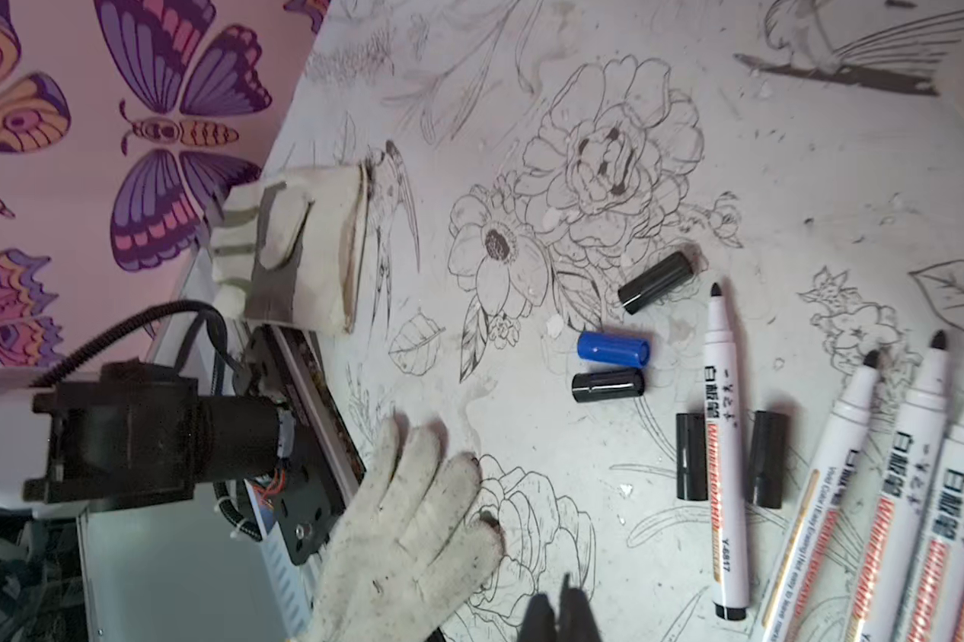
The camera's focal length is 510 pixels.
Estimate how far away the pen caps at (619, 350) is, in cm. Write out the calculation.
True size ≈ 3.6 cm
Edge pixels: (576, 346), (650, 354)
Apparent size = sqrt((650 - 576)^2 + (354 - 346)^2) = 74 px
Depth = focal length * true size / apparent size = 510 * 3.6 / 74 = 24.8 cm
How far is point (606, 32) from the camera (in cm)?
27.8
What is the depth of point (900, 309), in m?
0.188
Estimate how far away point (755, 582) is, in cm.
20.9
